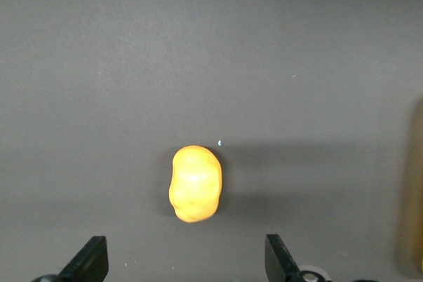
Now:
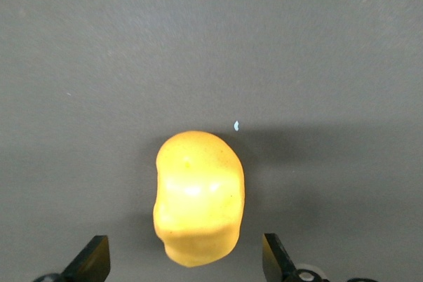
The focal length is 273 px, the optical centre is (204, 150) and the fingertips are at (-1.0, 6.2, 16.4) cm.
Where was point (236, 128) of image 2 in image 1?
[219, 144]
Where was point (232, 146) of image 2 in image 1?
[216, 156]
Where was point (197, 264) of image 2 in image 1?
[194, 220]
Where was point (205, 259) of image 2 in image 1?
[198, 218]
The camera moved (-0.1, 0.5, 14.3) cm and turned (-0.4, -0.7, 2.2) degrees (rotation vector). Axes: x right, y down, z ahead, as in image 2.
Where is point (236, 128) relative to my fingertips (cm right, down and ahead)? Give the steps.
Match in image 1: (219, 144)
Lens distortion: small
Without the rotation = (219, 144) rotated by (0.4, 0.7, -2.2) degrees = (222, 141)
Parallax in x = 222 − 236 = -14 px
Pixels from centre = 222 − 204 = 18 px
Depth = (focal length × move right − pixels from centre × move ahead) ÷ parallax = (273 × (-0.1) − 18 × 14.3) ÷ (-14) = (-27.3 − 257.4) ÷ (-14) = -284.7 ÷ (-14) = 20.3 cm
Right of the camera = (x − centre x) × depth ÷ focal length = (236 − 204) × 20.3 ÷ 273 = 2.4 cm
Down from the camera = (y − centre y) × depth ÷ focal length = (128 − 150) × 20.3 ÷ 273 = -1.6 cm
From the fingertips = (right, down, depth) − fingertips = (2.4, -1.6, 20.3) − (-1.0, 6.2, 16.4) = (3.4, -7.8, 3.9) cm
Between the fingers? no
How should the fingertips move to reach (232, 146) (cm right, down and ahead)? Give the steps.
Match in image 1: (216, 156)
Lens distortion: small, but there's too little parallax to triangulate reliably
Depth by eye ≈ 21.1 cm
Right of the camera = (x − centre x) × depth ÷ focal length = (232 − 204) × 21.1 ÷ 273 = 2.2 cm
Down from the camera = (y − centre y) × depth ÷ focal length = (146 − 150) × 21.1 ÷ 273 = -0.3 cm
From the fingertips = (right, down, depth) − fingertips = (2.2, -0.3, 21.1) − (-1.0, 6.2, 16.4) = (3.2, -6.5, 4.7) cm
Between the fingers? no
